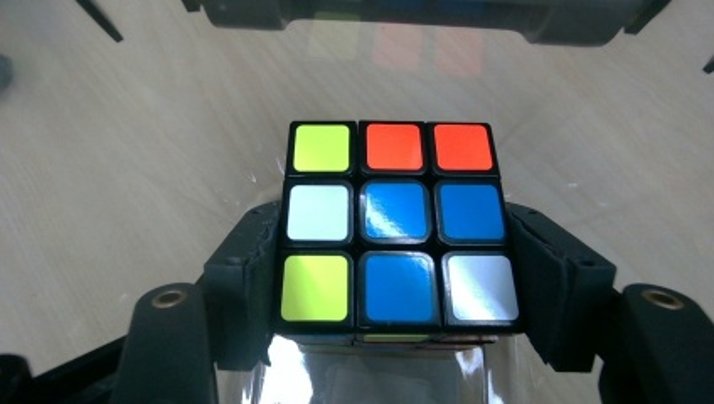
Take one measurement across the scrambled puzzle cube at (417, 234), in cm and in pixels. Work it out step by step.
Actual size ≈ 5.5 cm
Endpoints: (280, 231), (508, 236)
Size in the image = √((508 − 280)² + (236 − 231)²) = 228 px
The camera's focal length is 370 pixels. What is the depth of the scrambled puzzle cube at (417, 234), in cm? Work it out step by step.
Distance from the camera = focal length × actual size / size in the image = 370 × 5.5 / 228 = 8.9 cm
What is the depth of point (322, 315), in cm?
8.0
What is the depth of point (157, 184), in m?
0.183
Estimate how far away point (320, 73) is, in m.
0.198
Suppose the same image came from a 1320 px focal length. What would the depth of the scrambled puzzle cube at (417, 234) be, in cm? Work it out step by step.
Distance from the camera = focal length × actual size / size in the image = 1320 × 5.5 / 228 = 31.8 cm
